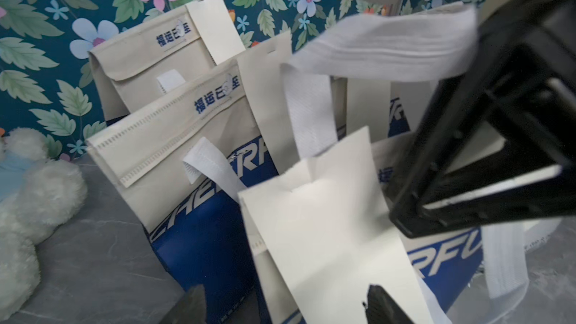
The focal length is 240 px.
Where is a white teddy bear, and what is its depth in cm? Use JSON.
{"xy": [1, 225], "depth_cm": 32.4}
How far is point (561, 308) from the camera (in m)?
0.31
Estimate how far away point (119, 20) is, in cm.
46.0
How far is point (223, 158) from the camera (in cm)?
21.7
